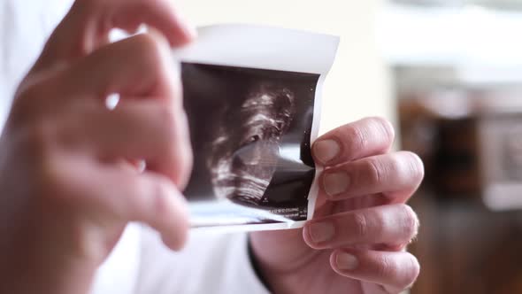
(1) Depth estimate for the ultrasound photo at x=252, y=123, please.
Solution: 35.7 cm
